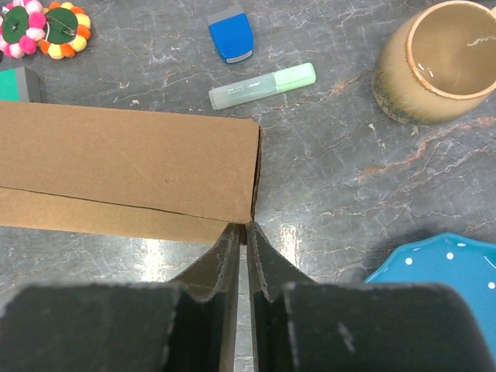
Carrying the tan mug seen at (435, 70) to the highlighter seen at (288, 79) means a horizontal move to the left in the frame.
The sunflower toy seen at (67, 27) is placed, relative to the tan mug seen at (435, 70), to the left in this shot.
